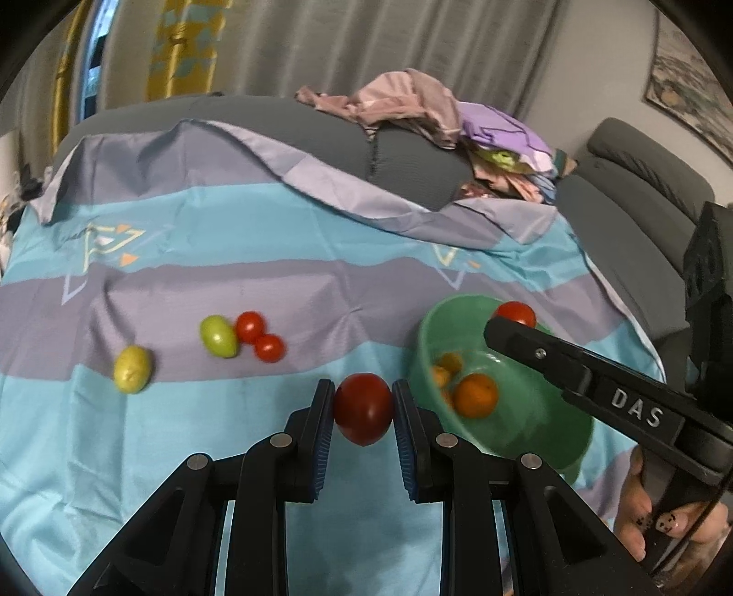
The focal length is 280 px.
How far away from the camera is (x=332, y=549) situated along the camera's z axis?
0.461 ft

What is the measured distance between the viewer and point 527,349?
0.116 meters

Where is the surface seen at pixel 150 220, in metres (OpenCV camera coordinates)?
(-0.364, -0.159, 0.357)

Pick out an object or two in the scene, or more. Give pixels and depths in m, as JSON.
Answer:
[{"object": "green fruit", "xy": [219, 336], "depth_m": 0.232}, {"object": "green bowl", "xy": [541, 427], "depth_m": 0.257}, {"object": "dark red tomato", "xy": [362, 408], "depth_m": 0.107}, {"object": "grey sofa seat", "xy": [321, 124], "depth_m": 0.490}, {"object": "yellow-green fruit", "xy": [132, 369], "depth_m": 0.178}]

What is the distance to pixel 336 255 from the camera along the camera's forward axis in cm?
39.5

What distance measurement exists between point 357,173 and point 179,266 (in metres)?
0.424

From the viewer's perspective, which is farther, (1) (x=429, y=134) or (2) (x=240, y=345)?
(1) (x=429, y=134)

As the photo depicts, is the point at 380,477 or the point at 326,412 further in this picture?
the point at 380,477

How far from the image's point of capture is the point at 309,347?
0.893 feet

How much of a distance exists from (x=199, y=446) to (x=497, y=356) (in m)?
0.333

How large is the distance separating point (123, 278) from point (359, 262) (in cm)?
32.3

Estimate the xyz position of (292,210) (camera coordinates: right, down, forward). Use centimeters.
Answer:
(-13.1, -18.7, 47.5)

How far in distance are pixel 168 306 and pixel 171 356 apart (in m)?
0.054

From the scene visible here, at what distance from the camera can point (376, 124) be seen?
0.531 metres

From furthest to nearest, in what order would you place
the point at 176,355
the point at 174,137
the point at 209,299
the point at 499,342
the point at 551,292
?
1. the point at 551,292
2. the point at 174,137
3. the point at 209,299
4. the point at 176,355
5. the point at 499,342

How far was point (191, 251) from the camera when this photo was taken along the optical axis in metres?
0.331

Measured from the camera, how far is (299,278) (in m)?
0.309

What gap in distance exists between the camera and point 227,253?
0.346 m
